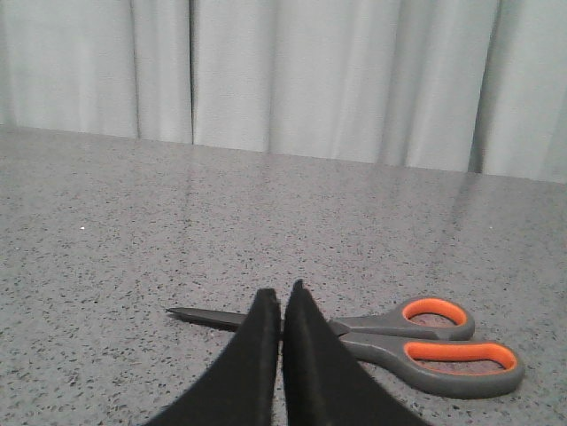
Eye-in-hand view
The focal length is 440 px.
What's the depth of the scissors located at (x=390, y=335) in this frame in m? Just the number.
0.253
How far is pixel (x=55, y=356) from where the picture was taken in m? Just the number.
0.222
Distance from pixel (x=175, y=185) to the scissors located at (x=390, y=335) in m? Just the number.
0.283
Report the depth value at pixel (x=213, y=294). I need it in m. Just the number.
0.285
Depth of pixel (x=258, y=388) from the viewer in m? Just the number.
0.070
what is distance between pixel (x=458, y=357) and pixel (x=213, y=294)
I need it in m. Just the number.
0.152
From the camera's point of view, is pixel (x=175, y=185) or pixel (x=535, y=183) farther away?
pixel (x=535, y=183)
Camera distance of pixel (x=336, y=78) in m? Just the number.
0.585
